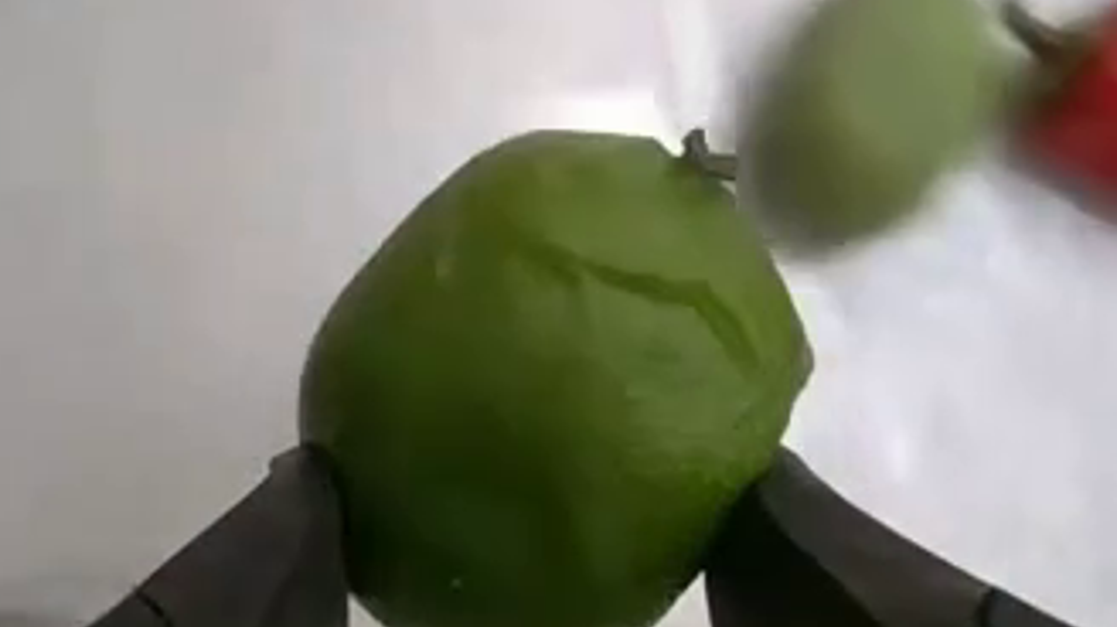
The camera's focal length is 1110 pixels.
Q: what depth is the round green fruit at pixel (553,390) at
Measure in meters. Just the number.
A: 0.092
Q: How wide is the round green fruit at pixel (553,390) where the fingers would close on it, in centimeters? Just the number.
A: 5.2
